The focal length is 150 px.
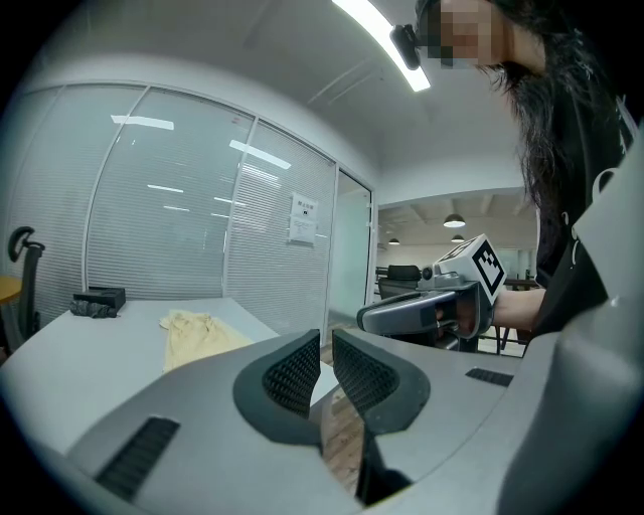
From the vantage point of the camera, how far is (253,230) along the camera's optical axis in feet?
3.860

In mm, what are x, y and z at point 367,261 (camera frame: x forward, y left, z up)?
(2387, -729, -65)

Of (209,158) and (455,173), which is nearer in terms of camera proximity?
(209,158)

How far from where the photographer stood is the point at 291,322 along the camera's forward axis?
143.2 centimetres

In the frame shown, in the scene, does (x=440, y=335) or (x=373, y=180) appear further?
(x=373, y=180)

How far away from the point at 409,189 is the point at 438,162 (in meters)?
0.648

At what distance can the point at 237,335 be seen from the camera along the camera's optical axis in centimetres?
50.4

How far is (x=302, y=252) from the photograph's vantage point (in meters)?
1.505

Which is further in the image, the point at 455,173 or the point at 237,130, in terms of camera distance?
the point at 455,173

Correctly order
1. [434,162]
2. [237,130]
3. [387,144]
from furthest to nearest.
[387,144]
[434,162]
[237,130]

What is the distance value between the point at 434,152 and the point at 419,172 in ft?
1.460

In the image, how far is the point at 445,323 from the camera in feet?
0.426

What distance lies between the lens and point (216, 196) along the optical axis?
0.968 meters

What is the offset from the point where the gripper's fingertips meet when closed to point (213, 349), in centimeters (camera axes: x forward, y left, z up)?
(25.3, 33.9, -23.0)

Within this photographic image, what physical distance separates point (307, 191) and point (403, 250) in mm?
4036

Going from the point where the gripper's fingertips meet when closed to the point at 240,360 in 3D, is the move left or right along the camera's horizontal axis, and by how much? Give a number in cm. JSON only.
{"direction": "left", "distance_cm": 5.2}

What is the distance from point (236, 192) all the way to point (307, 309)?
128.7cm

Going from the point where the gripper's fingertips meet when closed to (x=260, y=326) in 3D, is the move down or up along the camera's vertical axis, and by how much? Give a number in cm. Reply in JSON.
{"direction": "down", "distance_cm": 26.6}

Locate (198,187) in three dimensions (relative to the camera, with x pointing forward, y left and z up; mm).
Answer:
(870, 900, 507)

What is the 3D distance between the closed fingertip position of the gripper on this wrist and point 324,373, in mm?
381

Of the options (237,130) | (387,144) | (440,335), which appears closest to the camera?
(440,335)

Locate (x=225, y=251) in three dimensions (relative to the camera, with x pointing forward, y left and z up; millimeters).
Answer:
(1033, 726, 38)

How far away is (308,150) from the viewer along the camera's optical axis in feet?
4.950

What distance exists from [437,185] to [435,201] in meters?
0.260

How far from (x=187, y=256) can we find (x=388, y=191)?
110.49 inches

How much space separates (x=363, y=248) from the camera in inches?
91.24

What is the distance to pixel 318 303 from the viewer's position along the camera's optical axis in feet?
5.442
